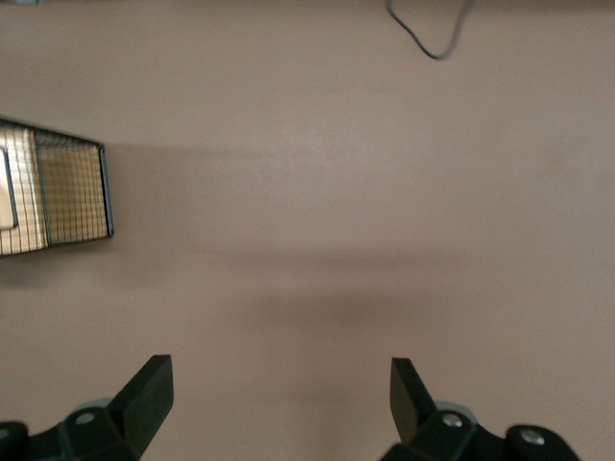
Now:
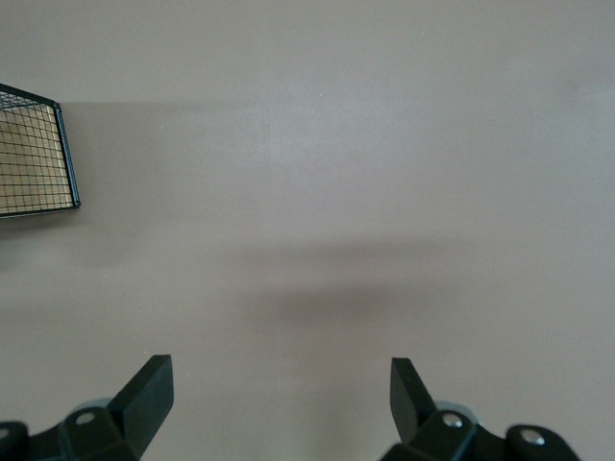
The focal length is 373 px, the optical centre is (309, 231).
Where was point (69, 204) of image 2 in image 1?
[105, 233]
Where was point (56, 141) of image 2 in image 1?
[97, 179]
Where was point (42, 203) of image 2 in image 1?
[81, 233]
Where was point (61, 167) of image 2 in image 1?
[101, 201]
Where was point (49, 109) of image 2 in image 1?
[94, 150]
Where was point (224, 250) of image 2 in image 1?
[241, 282]
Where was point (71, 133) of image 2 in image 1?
[112, 171]
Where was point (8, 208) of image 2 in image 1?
[50, 238]
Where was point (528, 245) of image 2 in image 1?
[516, 290]
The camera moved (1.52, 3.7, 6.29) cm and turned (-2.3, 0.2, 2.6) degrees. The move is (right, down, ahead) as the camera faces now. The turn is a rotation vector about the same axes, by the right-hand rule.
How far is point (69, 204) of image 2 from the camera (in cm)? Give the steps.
Match in image 1: (105, 233)
Lens distortion: small
Corrected for the turn = (105, 233) rotated by (2.3, -0.2, -2.6) degrees = (103, 227)
Parallax in x = 103 - 69 = 34 px
Pixels from centre = 103 - 309 = -206 px
Depth = (focal length * move right - pixels from centre * move ahead) / parallax = (373 * 1.52 - (-206) * 6.29) / 34 = (566.96 - (-1295.74)) / 34 = 1862.7 / 34 = 54.8 cm
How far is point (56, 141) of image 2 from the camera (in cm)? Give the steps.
Match in image 1: (97, 179)
Lens distortion: small
Corrected for the turn = (97, 179) rotated by (2.3, -0.2, -2.6) degrees = (92, 173)
Parallax in x = 92 - 56 = 36 px
Pixels from centre = 92 - 309 = -217 px
Depth = (focal length * move right - pixels from centre * move ahead) / parallax = (373 * 1.52 - (-217) * 6.29) / 36 = (566.96 - (-1364.93)) / 36 = 1931.89 / 36 = 53.7 cm
